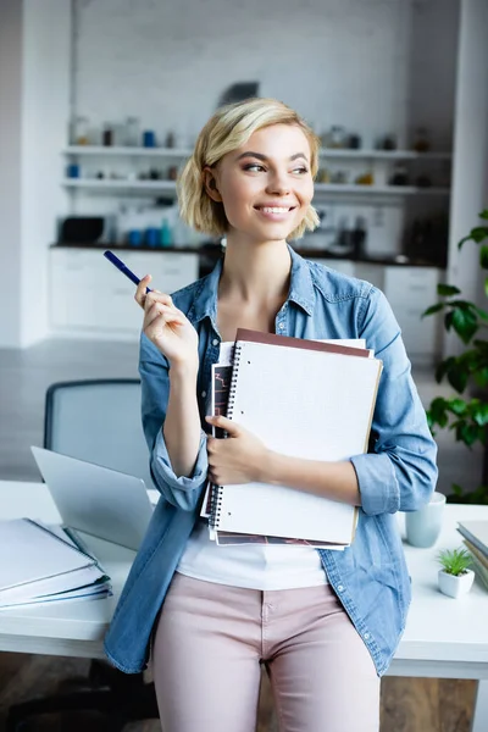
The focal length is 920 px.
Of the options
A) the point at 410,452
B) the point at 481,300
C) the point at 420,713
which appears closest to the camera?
the point at 410,452

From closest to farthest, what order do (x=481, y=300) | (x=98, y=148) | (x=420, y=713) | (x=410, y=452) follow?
1. (x=410, y=452)
2. (x=420, y=713)
3. (x=481, y=300)
4. (x=98, y=148)

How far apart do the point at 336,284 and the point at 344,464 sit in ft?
0.92

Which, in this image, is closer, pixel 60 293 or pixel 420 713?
pixel 420 713

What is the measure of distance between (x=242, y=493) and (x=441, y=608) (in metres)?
0.34

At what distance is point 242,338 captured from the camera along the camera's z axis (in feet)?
4.12

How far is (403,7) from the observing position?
8.56m

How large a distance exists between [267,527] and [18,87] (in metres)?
7.07

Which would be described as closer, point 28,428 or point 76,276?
point 28,428

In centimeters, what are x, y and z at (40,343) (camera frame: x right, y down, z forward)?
(-183, -20, 828)

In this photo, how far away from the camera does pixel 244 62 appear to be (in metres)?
8.83

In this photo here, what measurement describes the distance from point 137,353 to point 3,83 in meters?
2.50

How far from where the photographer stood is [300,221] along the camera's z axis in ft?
4.53

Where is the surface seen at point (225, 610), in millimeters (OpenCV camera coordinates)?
(-25, 329, 1233)

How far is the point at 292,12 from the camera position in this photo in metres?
8.72

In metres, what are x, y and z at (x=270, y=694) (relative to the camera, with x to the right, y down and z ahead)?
(0.07, 0.87, 2.43)

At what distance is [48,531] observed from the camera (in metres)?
1.50

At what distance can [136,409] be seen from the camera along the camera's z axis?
89.1 inches

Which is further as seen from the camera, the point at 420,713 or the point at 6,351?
the point at 6,351

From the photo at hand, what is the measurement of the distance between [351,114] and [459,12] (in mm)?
1304

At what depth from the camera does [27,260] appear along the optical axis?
26.1ft

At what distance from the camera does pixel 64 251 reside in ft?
27.8

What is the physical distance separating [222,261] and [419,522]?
1.84 ft
